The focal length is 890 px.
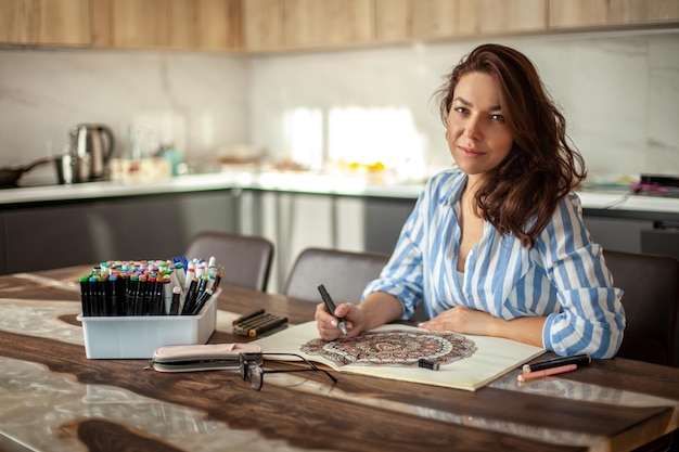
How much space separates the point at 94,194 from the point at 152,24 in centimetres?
108

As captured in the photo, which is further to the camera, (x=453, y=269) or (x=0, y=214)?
(x=0, y=214)

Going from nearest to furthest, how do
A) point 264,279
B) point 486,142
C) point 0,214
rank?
point 486,142
point 264,279
point 0,214

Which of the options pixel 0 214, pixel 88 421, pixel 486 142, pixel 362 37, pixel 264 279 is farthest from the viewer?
pixel 362 37

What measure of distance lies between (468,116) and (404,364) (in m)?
0.63

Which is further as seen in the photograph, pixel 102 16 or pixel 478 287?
pixel 102 16

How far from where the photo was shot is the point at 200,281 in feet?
5.62

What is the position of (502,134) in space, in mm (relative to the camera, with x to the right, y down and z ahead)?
(352, -196, 1910)

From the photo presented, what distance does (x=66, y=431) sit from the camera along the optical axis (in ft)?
4.20

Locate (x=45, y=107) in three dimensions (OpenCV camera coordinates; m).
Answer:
(-1.54, -0.62, 4.63)

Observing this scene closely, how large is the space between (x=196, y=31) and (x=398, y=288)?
10.7 ft

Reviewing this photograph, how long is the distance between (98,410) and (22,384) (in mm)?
220

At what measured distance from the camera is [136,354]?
65.6 inches

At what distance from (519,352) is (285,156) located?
3734 mm

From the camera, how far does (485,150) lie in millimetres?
1916

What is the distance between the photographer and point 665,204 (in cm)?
341

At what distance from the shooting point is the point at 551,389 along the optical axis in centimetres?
145

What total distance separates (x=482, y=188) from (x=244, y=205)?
299 centimetres

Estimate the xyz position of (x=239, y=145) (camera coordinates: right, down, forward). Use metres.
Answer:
(-0.60, -0.48, 5.34)

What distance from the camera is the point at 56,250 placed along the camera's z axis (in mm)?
4043

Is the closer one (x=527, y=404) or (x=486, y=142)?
(x=527, y=404)

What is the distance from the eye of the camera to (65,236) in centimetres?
407

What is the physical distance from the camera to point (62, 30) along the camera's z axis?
436 cm
